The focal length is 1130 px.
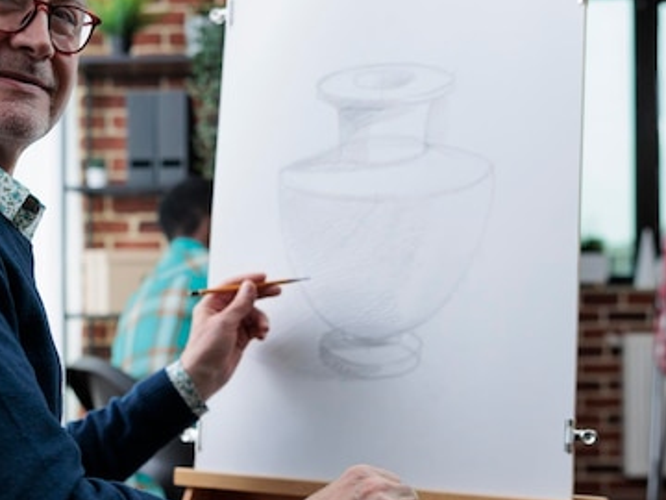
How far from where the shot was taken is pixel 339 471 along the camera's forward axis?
164 cm

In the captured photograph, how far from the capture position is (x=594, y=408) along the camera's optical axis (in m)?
5.24

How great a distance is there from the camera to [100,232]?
4310mm

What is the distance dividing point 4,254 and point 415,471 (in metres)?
0.73

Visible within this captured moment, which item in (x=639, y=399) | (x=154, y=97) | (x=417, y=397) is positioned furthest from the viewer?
(x=639, y=399)

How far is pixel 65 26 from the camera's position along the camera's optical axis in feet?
4.33

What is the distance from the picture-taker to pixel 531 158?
1635 millimetres

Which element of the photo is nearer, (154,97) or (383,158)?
(383,158)

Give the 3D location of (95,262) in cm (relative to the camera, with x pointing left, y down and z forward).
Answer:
(85, 4, 404)

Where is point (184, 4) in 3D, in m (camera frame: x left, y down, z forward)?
(0.57, -0.94, 4.34)

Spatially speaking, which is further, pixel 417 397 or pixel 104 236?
pixel 104 236

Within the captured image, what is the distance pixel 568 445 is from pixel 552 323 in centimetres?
17

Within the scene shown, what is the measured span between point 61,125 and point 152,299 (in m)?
0.91

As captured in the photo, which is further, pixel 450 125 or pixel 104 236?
pixel 104 236

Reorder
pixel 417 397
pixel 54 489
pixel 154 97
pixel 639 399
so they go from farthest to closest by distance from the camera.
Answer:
1. pixel 639 399
2. pixel 154 97
3. pixel 417 397
4. pixel 54 489

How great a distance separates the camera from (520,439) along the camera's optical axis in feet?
5.19

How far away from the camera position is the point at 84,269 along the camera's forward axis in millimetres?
4126

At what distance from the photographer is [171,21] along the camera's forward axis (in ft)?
14.3

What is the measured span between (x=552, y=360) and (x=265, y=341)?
17.1 inches

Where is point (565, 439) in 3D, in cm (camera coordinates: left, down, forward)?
(-32, 26, 155)

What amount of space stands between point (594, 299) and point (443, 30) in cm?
372

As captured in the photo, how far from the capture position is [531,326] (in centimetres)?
160

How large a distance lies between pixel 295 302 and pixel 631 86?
4109mm
